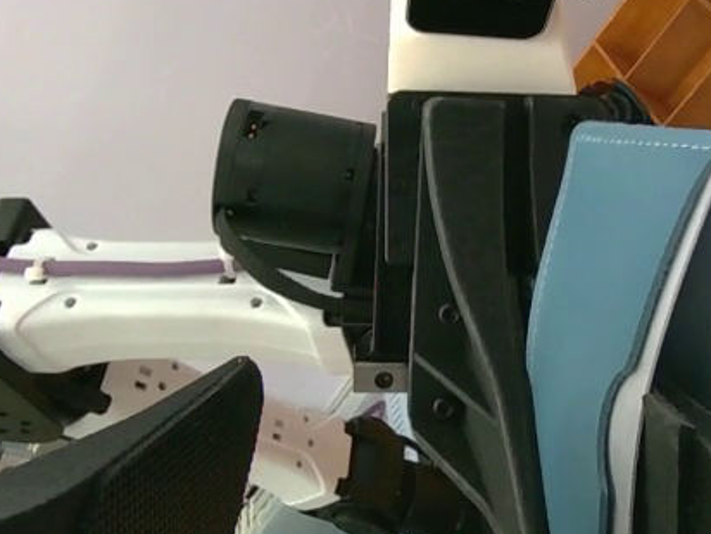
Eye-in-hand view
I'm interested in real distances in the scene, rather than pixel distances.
How far is the spot at pixel column 480, row 249 away from the spot at pixel column 73, row 101? Reply in plain English. -> The straight-line distance between the spot at pixel column 480, row 249 and the spot at pixel column 73, row 101 is 0.642 meters.
What is the Euclidean distance between the spot at pixel column 69, row 242 and the spot at pixel column 490, row 196? Reply in plain English. -> The distance of the spot at pixel column 69, row 242 from the spot at pixel column 490, row 196 is about 0.282 meters.
Estimate, in the real 3D scene, the distance from the spot at pixel column 251, row 419 to the spot at pixel column 71, row 368. Reply in plain English. -> Between the spot at pixel column 251, row 419 and the spot at pixel column 71, row 368, the distance is 0.328 meters.
How much distance separates the camera from the spot at pixel column 480, row 249? Reply in plain English. -> From where the picture was taken, the spot at pixel column 480, row 249 is about 0.192 meters away.
Quick one: depth of the spot at pixel column 251, row 419? Reply in plain English. -> The depth at the spot at pixel column 251, row 419 is 0.145 meters.
Does the gap between the lens and the spot at pixel column 69, row 242 exceed 0.87 meters? -> no
